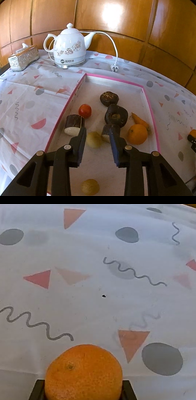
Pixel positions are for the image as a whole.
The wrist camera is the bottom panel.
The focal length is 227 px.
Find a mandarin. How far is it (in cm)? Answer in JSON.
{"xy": [83, 383], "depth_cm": 9.7}
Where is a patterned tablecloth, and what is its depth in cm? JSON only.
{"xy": [124, 289], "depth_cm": 19.5}
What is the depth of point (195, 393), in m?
0.132
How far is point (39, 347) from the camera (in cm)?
14.5
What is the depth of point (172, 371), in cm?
14.3
